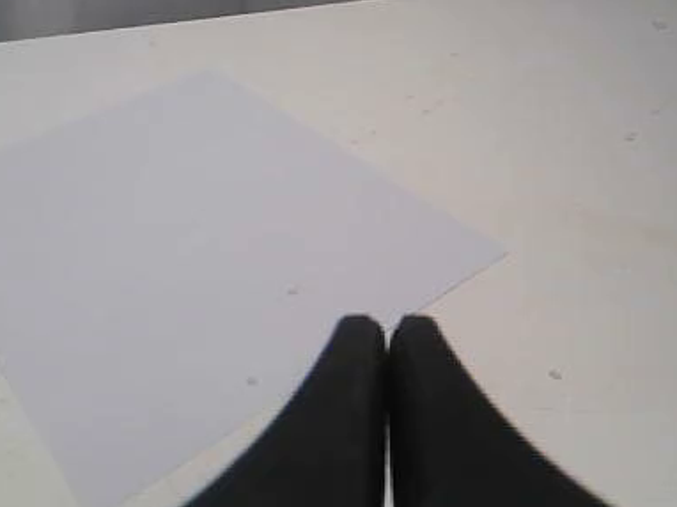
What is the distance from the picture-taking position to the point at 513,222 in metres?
0.423

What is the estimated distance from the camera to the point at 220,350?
0.380m

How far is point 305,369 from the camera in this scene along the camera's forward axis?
36.4cm

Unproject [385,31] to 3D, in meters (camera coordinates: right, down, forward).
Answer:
(0.033, -0.158, 0.609)

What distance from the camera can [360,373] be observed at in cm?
9.9

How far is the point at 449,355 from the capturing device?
10.2 cm

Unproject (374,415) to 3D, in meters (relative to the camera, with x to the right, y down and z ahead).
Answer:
(0.004, 0.017, 0.093)

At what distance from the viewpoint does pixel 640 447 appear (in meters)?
0.315

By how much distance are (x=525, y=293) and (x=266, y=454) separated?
0.314m

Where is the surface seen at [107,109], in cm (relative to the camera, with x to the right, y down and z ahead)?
(-14.8, -9.3, 56.3)

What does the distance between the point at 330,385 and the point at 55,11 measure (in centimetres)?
71.9

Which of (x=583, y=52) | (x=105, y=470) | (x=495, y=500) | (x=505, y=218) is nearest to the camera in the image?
(x=495, y=500)

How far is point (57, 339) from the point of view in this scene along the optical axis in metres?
0.397

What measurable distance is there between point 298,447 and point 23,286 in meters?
0.376

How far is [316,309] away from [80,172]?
19.3cm

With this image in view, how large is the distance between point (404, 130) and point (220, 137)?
0.110 meters

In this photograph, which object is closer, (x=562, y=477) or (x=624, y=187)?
(x=562, y=477)

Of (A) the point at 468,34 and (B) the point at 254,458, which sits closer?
(B) the point at 254,458

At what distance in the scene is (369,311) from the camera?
0.387 meters

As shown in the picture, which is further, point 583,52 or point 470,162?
point 583,52

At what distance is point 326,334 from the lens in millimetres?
379

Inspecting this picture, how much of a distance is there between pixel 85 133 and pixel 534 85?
27.7 centimetres

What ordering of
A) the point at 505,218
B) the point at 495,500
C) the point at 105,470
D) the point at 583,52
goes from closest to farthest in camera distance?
the point at 495,500
the point at 105,470
the point at 505,218
the point at 583,52
